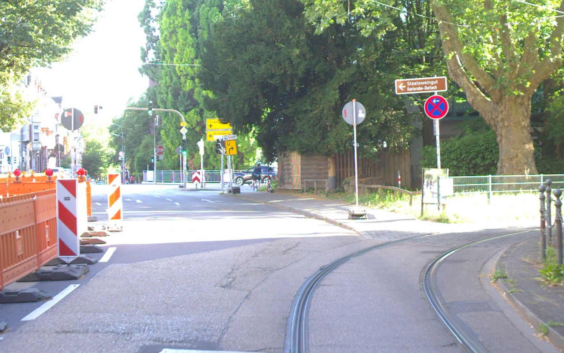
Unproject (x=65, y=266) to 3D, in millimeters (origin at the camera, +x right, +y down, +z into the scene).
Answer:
(-3170, 1304, 16089)

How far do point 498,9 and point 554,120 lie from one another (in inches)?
271

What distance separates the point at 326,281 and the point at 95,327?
16.4 ft

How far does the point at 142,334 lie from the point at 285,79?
34.7 meters

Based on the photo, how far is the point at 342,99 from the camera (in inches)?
1668

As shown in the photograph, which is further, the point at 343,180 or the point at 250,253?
the point at 343,180

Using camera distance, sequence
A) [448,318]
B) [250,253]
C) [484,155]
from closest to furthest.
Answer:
[448,318]
[250,253]
[484,155]

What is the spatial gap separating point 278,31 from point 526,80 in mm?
12431

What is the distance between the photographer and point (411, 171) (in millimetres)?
45960

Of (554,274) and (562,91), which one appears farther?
(562,91)

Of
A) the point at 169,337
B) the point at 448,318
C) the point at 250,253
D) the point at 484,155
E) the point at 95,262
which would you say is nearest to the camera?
the point at 169,337

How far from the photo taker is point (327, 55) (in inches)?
1767

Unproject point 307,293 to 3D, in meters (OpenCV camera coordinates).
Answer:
(0.31, 1.41, 13.27)

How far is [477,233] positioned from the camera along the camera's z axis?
2393cm

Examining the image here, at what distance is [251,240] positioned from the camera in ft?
71.1

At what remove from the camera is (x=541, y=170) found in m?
38.1

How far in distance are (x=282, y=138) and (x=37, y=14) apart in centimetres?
1334

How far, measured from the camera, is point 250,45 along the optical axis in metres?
48.5

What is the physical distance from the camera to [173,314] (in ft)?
37.1

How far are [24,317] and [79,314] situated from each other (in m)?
0.55

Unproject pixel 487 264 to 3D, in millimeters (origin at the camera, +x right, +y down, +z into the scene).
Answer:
(3102, 1318, 16523)

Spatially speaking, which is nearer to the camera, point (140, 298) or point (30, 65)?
point (140, 298)

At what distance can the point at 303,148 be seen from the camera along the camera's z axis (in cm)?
4898
